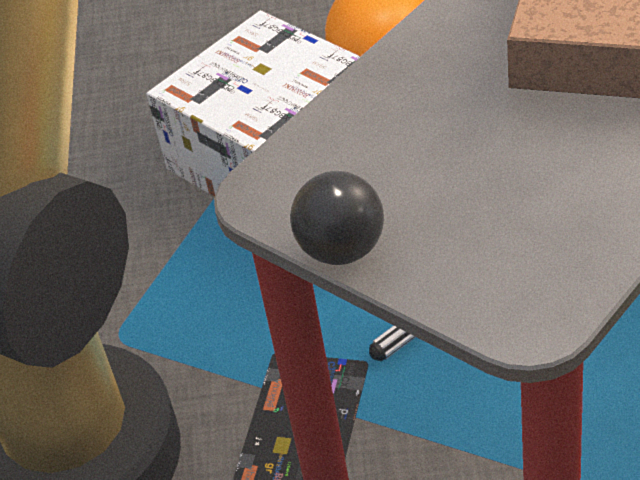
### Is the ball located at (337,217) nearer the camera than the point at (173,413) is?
yes

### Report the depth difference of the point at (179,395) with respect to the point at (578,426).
10.9 in

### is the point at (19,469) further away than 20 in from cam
yes

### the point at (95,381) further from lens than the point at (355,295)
yes

